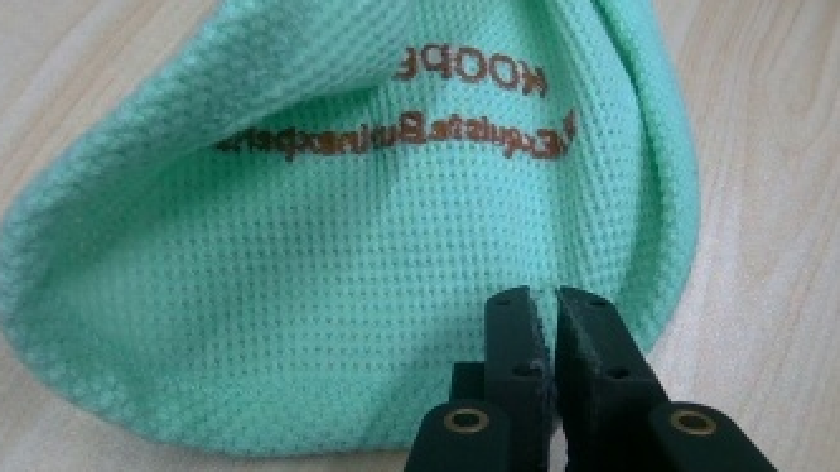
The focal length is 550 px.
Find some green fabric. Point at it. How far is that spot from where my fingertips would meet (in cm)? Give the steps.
Where the fingertips would meet: at (543, 337), depth ≈ 11.4 cm
Green fabric: at (261, 246), depth ≈ 9.4 cm
Forward = object depth - fingertip depth = 9.4 - 11.4 = -2.0 cm
Right of the fingertips ≈ -5.0 cm
Down from the fingertips ≈ -1.7 cm
Total distance = √(forward² + right² + down²) = √((-2.0)² + (-5.0)² + (-1.7)²) = 5.6 cm
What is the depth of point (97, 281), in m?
0.085
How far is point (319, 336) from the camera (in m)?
0.095
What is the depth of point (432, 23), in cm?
12.3
